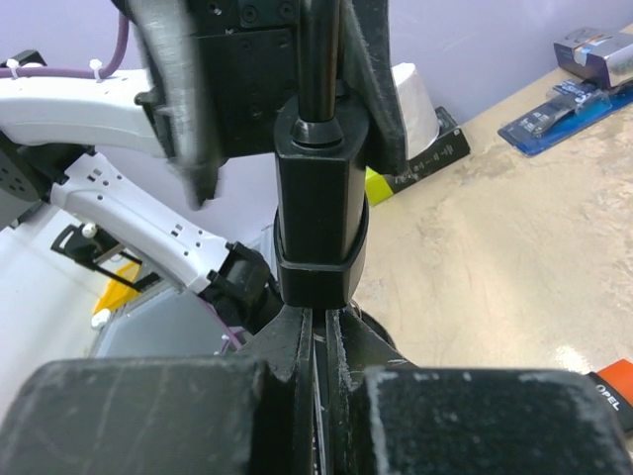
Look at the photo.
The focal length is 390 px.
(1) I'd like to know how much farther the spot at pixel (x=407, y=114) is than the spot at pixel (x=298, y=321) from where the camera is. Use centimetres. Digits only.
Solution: 46.2
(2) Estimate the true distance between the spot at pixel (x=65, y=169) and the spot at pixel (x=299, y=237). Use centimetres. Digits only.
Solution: 41.2
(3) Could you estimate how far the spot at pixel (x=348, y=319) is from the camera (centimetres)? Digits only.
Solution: 10.2
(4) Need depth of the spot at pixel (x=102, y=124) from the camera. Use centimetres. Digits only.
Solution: 30.9
